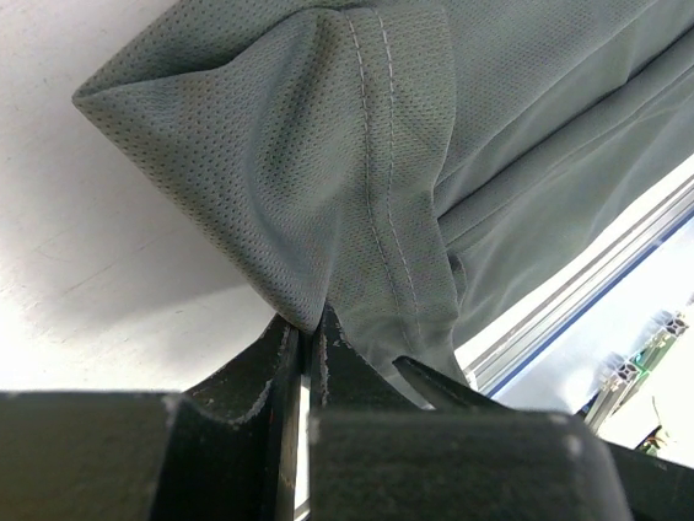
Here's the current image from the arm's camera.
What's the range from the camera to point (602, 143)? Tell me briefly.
About 8.8 inches.
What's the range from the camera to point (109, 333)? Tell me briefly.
About 5.1 inches.
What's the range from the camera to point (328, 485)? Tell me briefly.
About 1.2 inches.
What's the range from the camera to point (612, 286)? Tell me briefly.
About 16.7 inches.
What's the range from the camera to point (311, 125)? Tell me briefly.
About 4.3 inches.
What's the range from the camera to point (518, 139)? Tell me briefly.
About 7.3 inches.
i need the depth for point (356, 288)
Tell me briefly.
Roughly 6.2 inches from the viewpoint.
